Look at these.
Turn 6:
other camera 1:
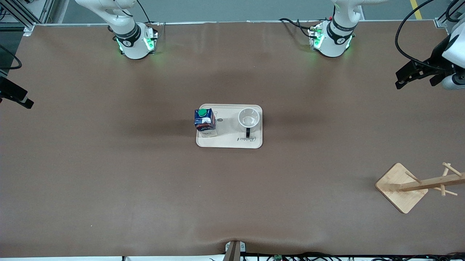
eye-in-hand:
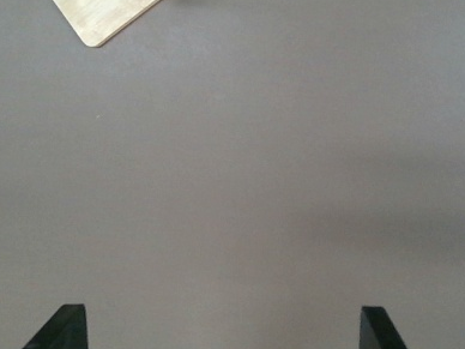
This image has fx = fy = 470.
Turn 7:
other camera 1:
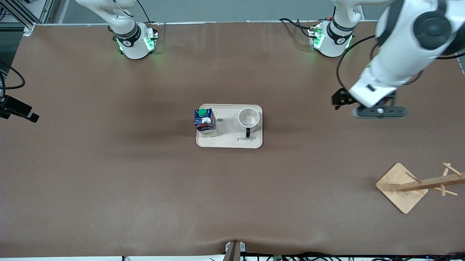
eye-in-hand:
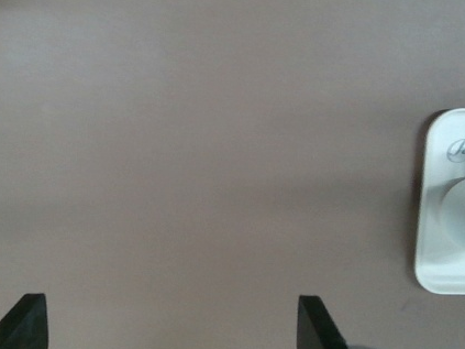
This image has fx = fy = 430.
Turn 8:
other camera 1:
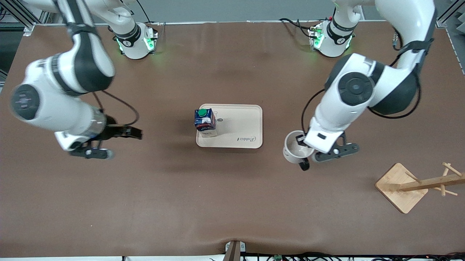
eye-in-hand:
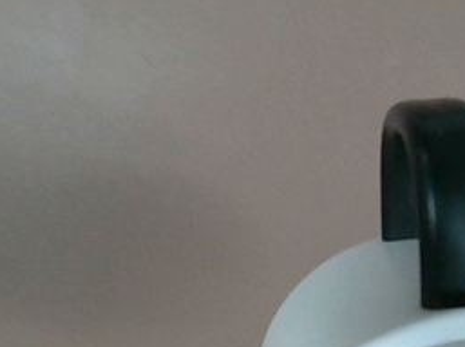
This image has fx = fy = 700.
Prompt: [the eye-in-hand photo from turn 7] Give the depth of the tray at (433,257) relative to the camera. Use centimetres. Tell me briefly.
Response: Looks like 53.0 cm.

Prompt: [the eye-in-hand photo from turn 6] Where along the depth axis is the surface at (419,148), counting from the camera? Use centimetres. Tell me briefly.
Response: 60.3 cm, roughly.

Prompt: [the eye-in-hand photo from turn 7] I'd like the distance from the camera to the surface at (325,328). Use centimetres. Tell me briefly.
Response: Its depth is about 12.8 cm.

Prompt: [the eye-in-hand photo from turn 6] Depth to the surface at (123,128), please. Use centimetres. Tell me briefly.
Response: About 63.5 cm from the camera.

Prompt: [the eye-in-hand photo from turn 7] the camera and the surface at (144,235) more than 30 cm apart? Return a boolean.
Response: true

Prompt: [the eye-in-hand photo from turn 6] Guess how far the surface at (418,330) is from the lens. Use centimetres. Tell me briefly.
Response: Roughly 64.8 cm from the viewpoint.

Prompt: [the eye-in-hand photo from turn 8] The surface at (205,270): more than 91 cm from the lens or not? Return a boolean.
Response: false

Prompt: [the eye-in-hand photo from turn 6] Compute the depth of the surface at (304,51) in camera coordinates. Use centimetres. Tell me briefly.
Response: It's 59.5 cm away.

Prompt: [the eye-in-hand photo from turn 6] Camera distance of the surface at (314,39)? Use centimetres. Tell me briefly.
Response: Looks like 59.1 cm.

